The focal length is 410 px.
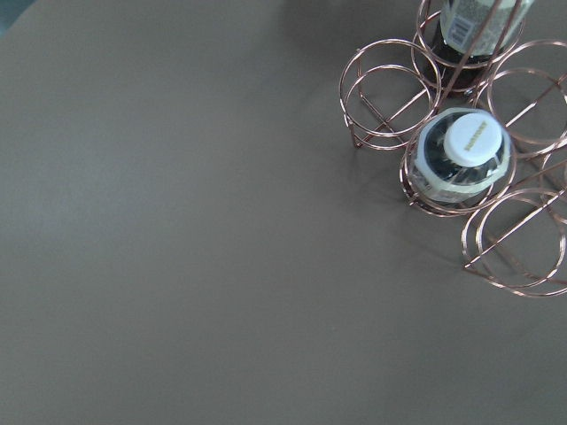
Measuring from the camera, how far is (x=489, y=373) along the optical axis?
1.507 ft

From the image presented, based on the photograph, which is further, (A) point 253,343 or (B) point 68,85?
(B) point 68,85

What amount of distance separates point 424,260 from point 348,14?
33.1 cm

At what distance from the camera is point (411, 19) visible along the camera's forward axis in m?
0.528

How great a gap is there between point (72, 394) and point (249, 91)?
17.54 inches

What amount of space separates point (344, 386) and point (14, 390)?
1.368 feet

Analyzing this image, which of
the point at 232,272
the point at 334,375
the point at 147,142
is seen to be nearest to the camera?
the point at 334,375

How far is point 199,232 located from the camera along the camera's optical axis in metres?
0.522

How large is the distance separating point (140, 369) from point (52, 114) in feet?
1.200

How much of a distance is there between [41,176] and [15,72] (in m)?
0.165

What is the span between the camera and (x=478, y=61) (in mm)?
422

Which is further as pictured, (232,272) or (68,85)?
(68,85)

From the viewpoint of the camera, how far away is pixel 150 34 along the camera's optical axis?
22.47 inches

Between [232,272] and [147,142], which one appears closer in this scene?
[232,272]

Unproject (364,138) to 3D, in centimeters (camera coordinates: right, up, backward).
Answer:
(10.0, 9.5, -51.0)

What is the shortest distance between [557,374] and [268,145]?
1.386 ft

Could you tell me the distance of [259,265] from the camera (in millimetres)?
508

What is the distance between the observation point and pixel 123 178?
545mm

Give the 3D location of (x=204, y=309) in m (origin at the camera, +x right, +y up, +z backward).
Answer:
(-0.098, -0.117, -0.508)

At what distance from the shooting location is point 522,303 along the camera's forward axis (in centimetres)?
46.5

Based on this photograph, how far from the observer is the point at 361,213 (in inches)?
19.72

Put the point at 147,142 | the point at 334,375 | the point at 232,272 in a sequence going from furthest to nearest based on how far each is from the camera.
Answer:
the point at 147,142
the point at 232,272
the point at 334,375

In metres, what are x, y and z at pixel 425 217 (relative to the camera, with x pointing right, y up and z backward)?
(0.169, -0.003, -0.491)
